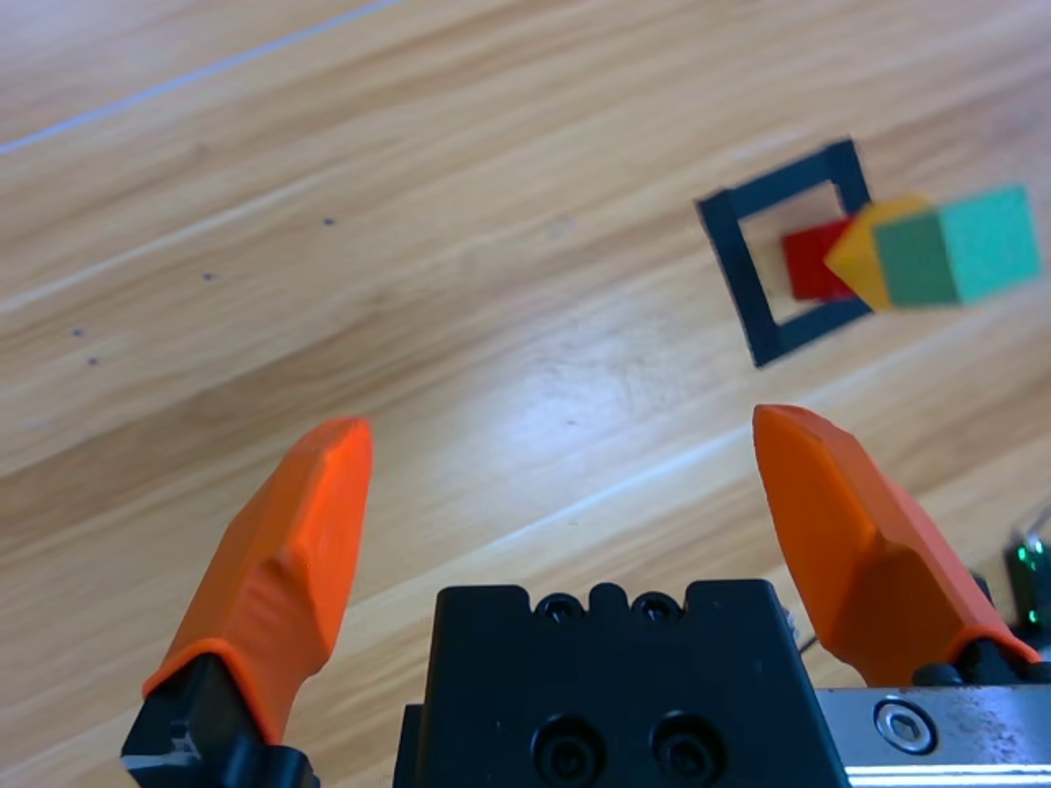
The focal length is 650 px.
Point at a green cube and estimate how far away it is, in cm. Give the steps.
Position in the image: (958, 253)
Edges: (946, 205), (974, 301)
Span in pixels = sqrt((974 - 946)**2 + (301 - 205)**2) = 100 px
Physical span ~ 4.1 cm
Depth = focal length * physical span / span in pixels = 650 * 4.1 / 100 = 26.6 cm
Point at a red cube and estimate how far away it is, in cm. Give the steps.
Position in the image: (808, 247)
Edges: (816, 227), (819, 299)
Span in pixels = sqrt((819 - 816)**2 + (299 - 227)**2) = 72 px
Physical span ~ 3.9 cm
Depth = focal length * physical span / span in pixels = 650 * 3.9 / 72 = 35.2 cm
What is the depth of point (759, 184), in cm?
36.4
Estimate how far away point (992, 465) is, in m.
0.406
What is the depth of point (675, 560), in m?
0.381
